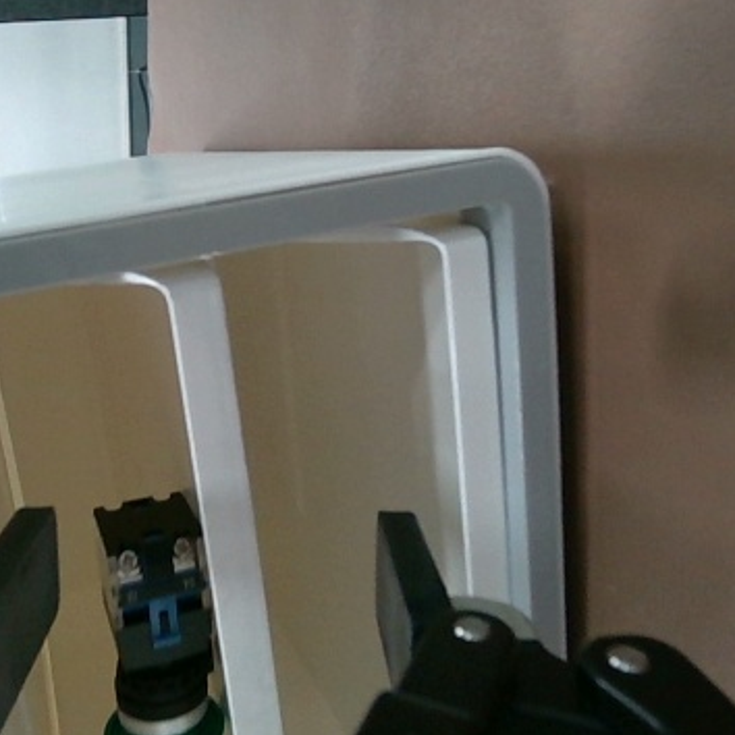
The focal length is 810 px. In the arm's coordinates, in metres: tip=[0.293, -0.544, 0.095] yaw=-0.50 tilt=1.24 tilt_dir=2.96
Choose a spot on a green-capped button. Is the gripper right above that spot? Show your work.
Green-capped button: at (156, 625)
Spot straight below the gripper: (610, 463)
Offset right in the picture ≈ -0.058 m
Offset up in the picture ≈ -0.069 m
Picture right, in the arm's axes = (cos(yaw), sin(yaw)) = (cos(-0.50), sin(-0.50)) = (0.878, -0.479)
Picture up, in the arm's axes = (-sin(yaw), cos(yaw)) = (0.479, 0.878)
Move = offset right × picture right + offset up × picture up = -0.058 × (0.878, -0.479) + (-0.069) × (0.479, 0.878) = (-0.084, -0.033) m
New position = tip + move = (0.293, -0.544) + (-0.084, -0.033) = (0.209, -0.577) m
Length of the move = √((-0.084)² + (-0.033)²) = 0.090 m
Lined up (within 0.02 m)? 0.090 ≥ 0.02, so no
